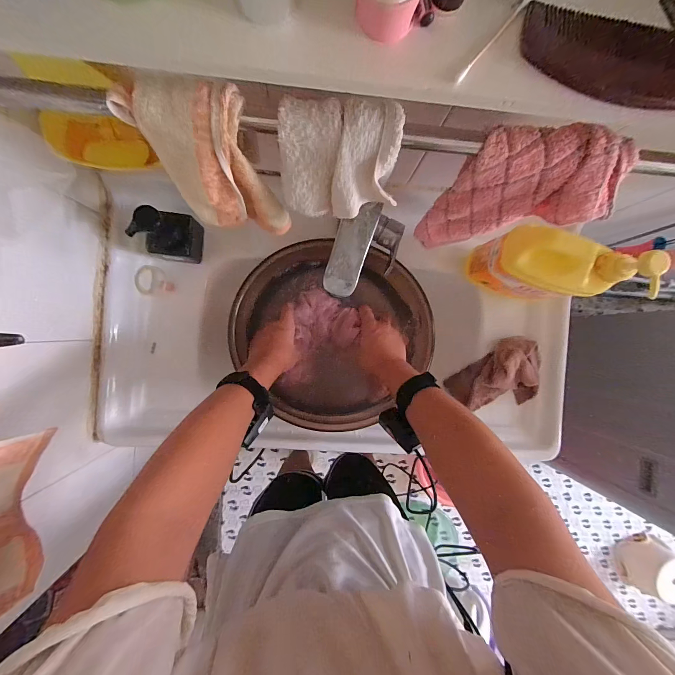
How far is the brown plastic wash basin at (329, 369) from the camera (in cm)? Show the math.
Edges: (228, 335), (435, 335)
Physical size ≈ 36.7 cm
Size in pixels = 435 − 228 = 207 px
Focal length ≈ 320 px
Depth = focal length × physical size / size in pixels = 320 × 36.7 / 207 = 56.7 cm
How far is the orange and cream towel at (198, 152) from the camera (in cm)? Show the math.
Edges: (150, 72), (282, 234)
Physical size ≈ 21.1 cm
Size in pixels = √((282 − 150)² + (234 − 72)²) = 209 px
Depth = focal length × physical size / size in pixels = 320 × 21.1 / 209 = 32.3 cm
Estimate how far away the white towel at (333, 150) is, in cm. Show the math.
Edges: (277, 134), (403, 134)
Physical size ≈ 11.9 cm
Size in pixels = 403 − 277 = 126 px
Depth = focal length × physical size / size in pixels = 320 × 11.9 / 126 = 30.2 cm
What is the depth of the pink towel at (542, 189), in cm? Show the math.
Edges: (436, 199), (634, 166)
Physical size ≈ 22.7 cm
Size in pixels = √((634 − 436)² + (199 − 166)²) = 201 px
Depth = focal length × physical size / size in pixels = 320 × 22.7 / 201 = 36.1 cm
